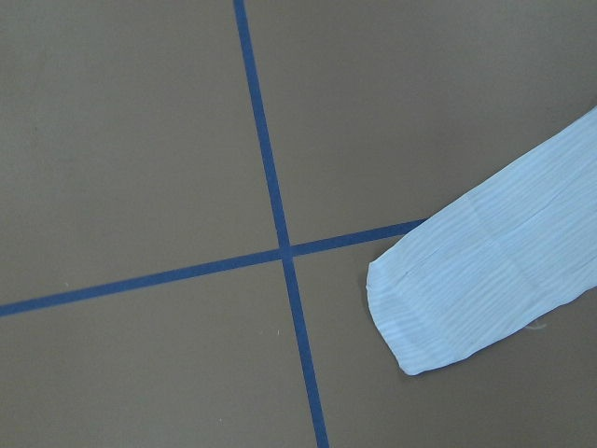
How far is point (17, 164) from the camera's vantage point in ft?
1.318

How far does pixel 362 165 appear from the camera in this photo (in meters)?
0.390

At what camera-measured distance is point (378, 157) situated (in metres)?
0.390

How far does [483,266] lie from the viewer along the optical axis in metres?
0.377

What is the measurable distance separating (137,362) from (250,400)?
10.6cm

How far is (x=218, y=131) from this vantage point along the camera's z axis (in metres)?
0.397

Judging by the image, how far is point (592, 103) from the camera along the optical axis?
38.7 cm

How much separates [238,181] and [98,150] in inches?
5.25

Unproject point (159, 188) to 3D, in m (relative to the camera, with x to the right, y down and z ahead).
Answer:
(-0.127, -0.035, 0.396)

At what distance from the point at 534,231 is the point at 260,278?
9.56 inches

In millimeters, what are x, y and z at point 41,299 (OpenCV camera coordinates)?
(-233, 66, 392)

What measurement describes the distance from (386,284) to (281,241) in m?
0.100

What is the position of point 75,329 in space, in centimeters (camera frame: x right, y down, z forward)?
(-20.2, 9.2, 39.1)

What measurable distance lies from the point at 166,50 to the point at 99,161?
0.395 ft

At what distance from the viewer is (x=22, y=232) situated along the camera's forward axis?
39.7cm

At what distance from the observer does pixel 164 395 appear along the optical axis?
15.17 inches

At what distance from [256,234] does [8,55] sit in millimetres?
293

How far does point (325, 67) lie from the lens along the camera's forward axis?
0.398 meters
